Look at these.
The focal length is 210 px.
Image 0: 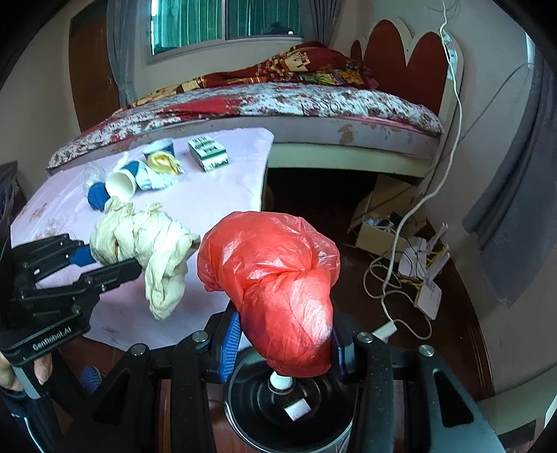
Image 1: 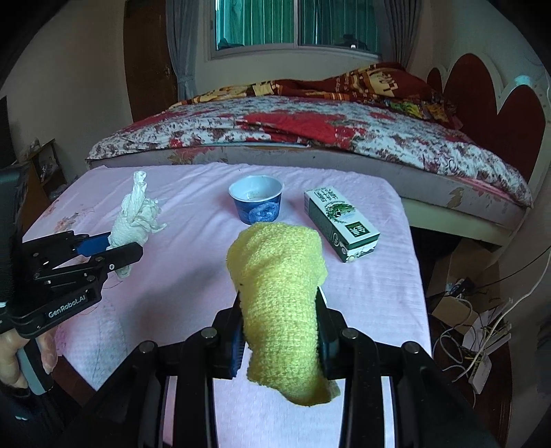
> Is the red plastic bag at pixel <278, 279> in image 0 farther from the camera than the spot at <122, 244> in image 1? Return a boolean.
False
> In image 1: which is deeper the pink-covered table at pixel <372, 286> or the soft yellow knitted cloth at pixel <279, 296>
The pink-covered table
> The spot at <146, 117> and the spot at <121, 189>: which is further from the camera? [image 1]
The spot at <146, 117>
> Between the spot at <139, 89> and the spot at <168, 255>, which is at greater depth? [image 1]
The spot at <139, 89>
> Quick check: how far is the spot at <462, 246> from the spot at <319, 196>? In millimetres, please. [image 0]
709 millimetres
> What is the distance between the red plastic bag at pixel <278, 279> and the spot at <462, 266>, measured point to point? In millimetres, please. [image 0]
891 millimetres
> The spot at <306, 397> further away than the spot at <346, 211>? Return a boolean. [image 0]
False
